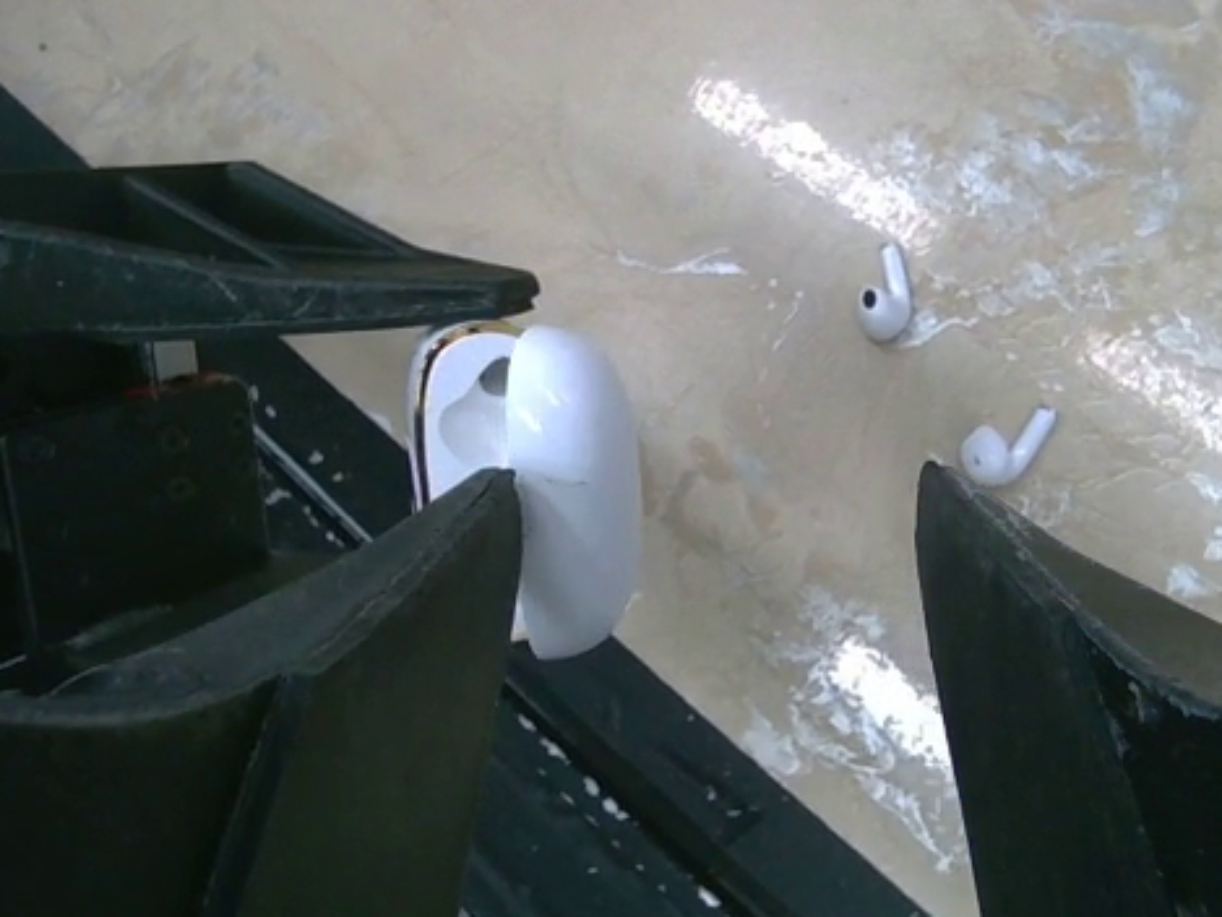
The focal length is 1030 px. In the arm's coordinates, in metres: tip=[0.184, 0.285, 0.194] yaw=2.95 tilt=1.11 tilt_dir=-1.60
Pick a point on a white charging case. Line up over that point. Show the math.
White charging case: at (532, 402)
Going straight down, the gripper lands at: (899, 536)
Error right in the image ≈ -0.026 m
Error up in the image ≈ 0.012 m
Image right, in the arm's axes = (cos(yaw), sin(yaw)) = (cos(2.95), sin(2.95)) = (-0.982, 0.190)
Image up, in the arm's axes = (-sin(yaw), cos(yaw)) = (-0.190, -0.982)
Move = error right × image right + error up × image up = -0.026 × (-0.982, 0.190) + 0.012 × (-0.190, -0.982) = (0.023, -0.017) m
New position = tip + move = (0.184, 0.285) + (0.023, -0.017) = (0.207, 0.268) m
Distance to move = √(0.023² + (-0.017)²) = 0.029 m
Lined up already (within 0.02 m)? 0.029 ≥ 0.02, so no
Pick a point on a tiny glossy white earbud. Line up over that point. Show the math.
Tiny glossy white earbud: at (887, 308)
Going straight down, the gripper lands at: (899, 536)
Error right in the image ≈ 0.001 m
Error up in the image ≈ 0.067 m
Image right, in the arm's axes = (cos(yaw), sin(yaw)) = (cos(2.95), sin(2.95)) = (-0.982, 0.190)
Image up, in the arm's axes = (-sin(yaw), cos(yaw)) = (-0.190, -0.982)
Move = error right × image right + error up × image up = 0.001 × (-0.982, 0.190) + 0.067 × (-0.190, -0.982) = (-0.014, -0.066) m
New position = tip + move = (0.184, 0.285) + (-0.014, -0.066) = (0.170, 0.219) m
Distance to move = √((-0.014)² + (-0.066)²) = 0.067 m
Lined up already (within 0.02 m)? 0.067 ≥ 0.02, so no
